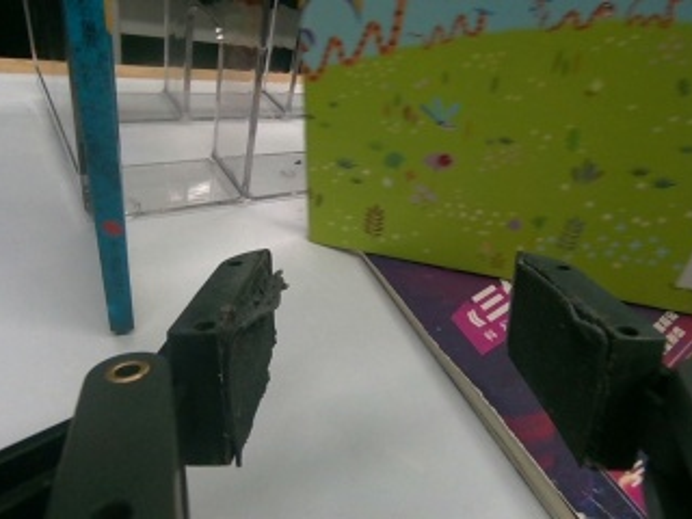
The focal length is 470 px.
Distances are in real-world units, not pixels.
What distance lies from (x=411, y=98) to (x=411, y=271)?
8.3 centimetres

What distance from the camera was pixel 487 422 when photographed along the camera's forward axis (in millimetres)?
187

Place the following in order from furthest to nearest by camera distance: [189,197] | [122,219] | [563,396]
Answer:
[189,197], [122,219], [563,396]

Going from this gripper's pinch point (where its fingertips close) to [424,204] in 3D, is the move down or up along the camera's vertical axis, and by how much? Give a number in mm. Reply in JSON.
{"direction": "up", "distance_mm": 34}

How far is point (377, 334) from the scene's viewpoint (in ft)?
0.697

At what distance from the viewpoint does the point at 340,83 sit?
20.4 cm

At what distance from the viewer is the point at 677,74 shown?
0.561 feet

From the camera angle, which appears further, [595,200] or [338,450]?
[595,200]

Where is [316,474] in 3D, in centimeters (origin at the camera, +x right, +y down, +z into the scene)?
(-1.0, 7.2, 15.6)

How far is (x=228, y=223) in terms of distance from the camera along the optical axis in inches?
9.73

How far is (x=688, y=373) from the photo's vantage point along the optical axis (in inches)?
2.46

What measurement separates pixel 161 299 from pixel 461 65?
0.513ft

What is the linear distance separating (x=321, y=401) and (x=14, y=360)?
108 millimetres

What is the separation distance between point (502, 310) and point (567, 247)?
0.136 feet

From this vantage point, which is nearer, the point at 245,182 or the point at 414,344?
the point at 414,344

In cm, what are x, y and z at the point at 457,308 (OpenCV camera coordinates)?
(5.1, 2.2, 21.6)

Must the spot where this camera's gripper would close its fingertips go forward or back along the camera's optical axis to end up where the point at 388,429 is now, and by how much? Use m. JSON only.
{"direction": "forward", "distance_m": 0.062}

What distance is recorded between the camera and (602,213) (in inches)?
8.01

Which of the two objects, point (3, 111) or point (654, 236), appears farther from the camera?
point (3, 111)

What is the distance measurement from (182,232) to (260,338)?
0.537 feet

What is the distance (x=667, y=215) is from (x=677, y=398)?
0.550 ft

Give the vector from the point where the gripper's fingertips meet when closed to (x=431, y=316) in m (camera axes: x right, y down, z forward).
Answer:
(0.029, 0.018, 0.099)

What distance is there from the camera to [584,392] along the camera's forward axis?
2.91 inches

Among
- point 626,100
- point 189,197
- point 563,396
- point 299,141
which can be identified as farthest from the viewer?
point 299,141

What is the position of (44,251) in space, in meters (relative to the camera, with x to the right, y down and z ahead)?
(-0.130, -0.003, 0.201)

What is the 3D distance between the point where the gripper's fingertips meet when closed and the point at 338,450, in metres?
0.079

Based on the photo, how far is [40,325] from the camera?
173 millimetres
